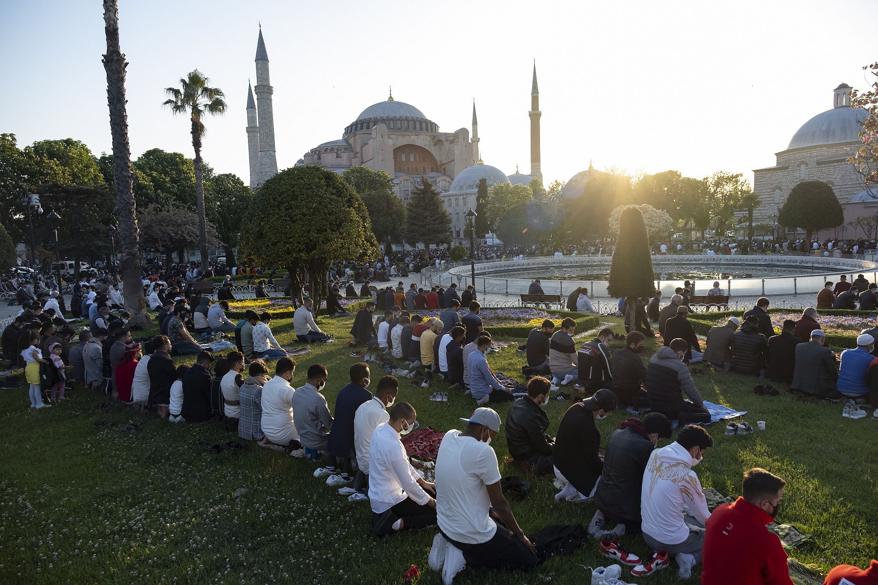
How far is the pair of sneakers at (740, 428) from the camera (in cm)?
660.5
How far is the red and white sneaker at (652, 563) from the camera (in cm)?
399.6
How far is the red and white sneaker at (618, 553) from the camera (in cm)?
417.2
